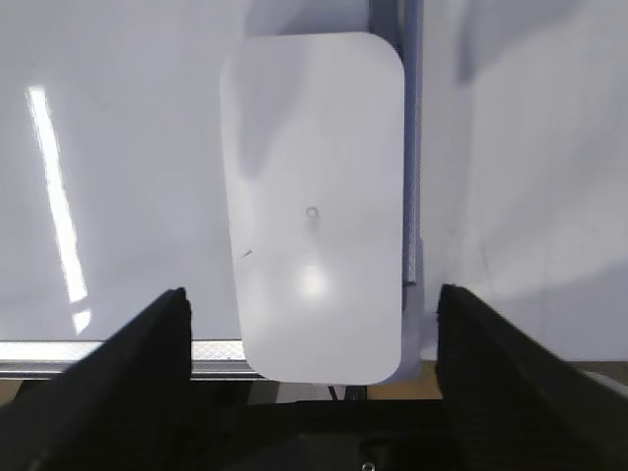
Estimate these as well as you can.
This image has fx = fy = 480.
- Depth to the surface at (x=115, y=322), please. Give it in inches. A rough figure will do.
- About 9 inches
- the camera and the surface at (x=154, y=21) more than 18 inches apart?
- No
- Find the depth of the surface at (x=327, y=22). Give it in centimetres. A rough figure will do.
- About 19 centimetres
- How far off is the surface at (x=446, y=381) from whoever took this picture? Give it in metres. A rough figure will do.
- About 0.11 metres
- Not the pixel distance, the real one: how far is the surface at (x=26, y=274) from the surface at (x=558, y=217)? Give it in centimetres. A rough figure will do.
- About 25 centimetres
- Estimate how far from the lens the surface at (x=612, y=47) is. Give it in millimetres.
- About 190 millimetres
